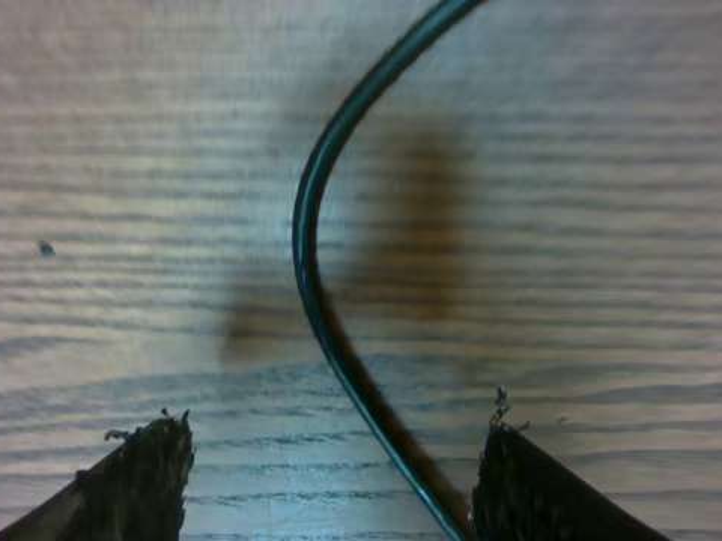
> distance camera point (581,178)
Estimated at 105mm.
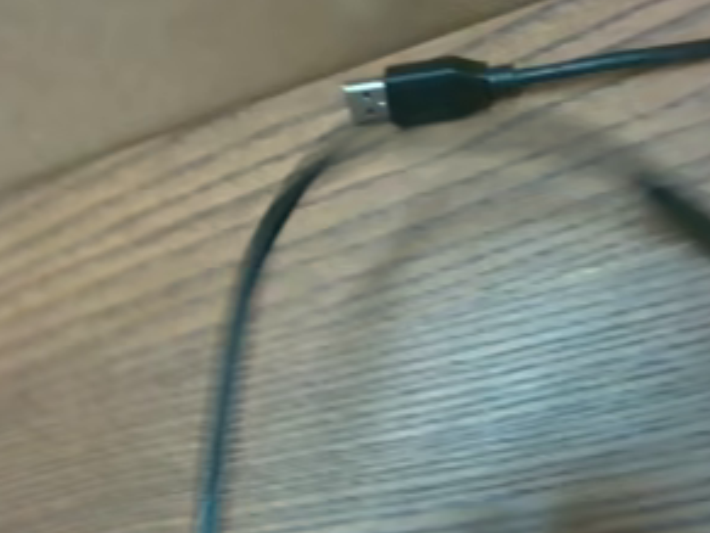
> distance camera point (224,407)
Estimated at 227mm.
